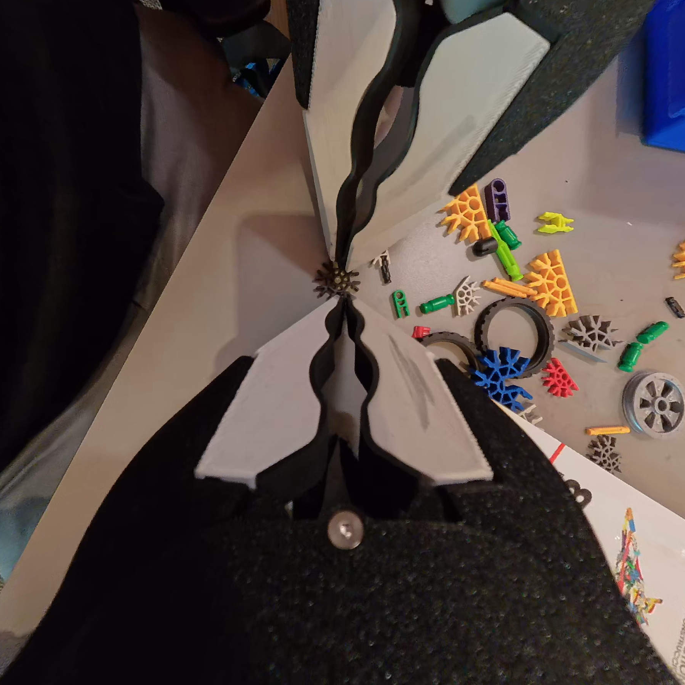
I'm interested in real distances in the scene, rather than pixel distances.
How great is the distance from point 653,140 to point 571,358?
5.66 inches

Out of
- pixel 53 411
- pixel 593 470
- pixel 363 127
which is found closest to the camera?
pixel 363 127

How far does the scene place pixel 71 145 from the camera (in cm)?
16.2

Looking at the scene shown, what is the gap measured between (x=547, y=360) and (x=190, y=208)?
267mm

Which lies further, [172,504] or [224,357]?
[224,357]

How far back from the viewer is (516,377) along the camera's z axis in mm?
165

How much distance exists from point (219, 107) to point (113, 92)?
7.4 centimetres

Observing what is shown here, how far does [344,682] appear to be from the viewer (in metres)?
0.039

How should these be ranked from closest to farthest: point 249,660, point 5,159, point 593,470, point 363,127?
point 249,660
point 363,127
point 5,159
point 593,470

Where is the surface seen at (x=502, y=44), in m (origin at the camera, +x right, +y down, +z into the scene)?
(0.040, -0.074, 0.073)

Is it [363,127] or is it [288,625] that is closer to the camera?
[288,625]

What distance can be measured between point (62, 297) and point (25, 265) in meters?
0.026

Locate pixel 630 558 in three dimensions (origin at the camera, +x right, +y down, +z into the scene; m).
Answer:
(0.159, 0.118, 0.170)

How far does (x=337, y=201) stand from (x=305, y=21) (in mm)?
53

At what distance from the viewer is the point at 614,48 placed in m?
0.066

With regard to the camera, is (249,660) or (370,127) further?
(370,127)

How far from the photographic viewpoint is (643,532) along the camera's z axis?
17.1cm

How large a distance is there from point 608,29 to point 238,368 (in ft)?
0.397

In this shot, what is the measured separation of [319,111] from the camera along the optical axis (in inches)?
4.11

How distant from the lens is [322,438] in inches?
2.87

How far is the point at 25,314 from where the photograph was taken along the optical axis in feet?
0.511

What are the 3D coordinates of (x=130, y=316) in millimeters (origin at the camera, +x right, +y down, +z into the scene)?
(-166, -21, 246)

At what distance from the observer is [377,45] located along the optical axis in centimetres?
8.6
